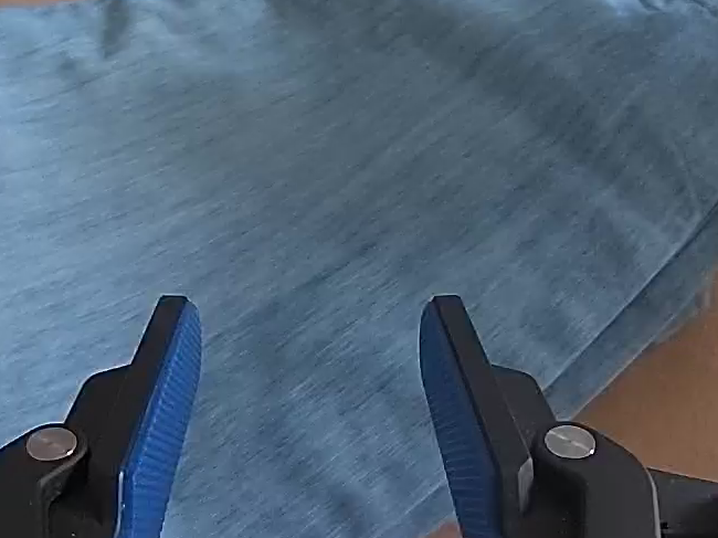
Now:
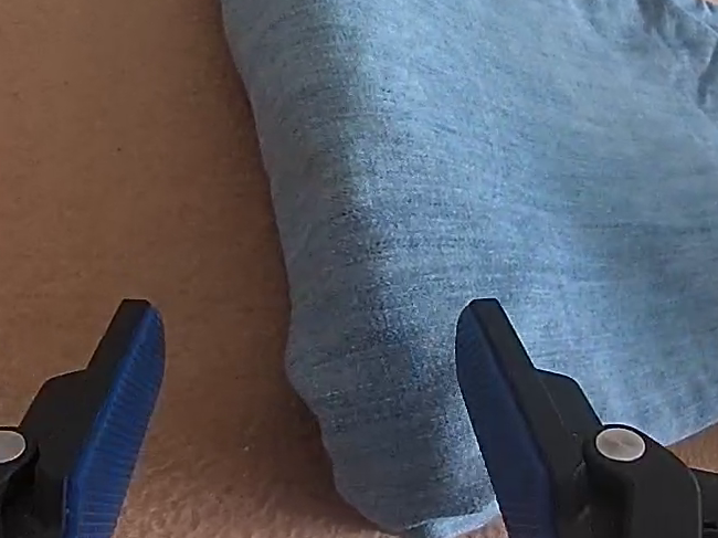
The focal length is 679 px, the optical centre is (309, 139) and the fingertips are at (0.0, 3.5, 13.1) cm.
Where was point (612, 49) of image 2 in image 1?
[235, 62]
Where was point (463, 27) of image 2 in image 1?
out of view
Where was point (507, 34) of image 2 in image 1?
[58, 162]
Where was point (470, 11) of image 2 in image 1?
[1, 164]
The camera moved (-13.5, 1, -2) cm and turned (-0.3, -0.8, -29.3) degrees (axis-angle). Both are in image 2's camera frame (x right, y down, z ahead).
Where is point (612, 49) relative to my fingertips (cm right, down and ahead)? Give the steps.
In image 1: (235, 62)
Lens distortion: too large to triangulate
Depth by eye: about 27.6 cm
Right of the camera: about 13.4 cm
Down from the camera: about -4.0 cm
Offset = (right, down, depth) - fingertips = (13.4, -4.0, 27.6) - (0.0, 3.5, 13.1) = (13.4, -7.5, 14.5) cm
Would the fingertips close on that exact spot? no
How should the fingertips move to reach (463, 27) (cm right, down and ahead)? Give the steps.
In image 1: out of view, so can't triangulate
Depth by eye: about 21.9 cm
Right of the camera: about 5.1 cm
Down from the camera: about -3.7 cm
Offset = (right, down, depth) - fingertips = (5.1, -3.7, 21.9) - (0.0, 3.5, 13.1) = (5.1, -7.2, 8.8) cm
Would the fingertips close on that exact spot? no
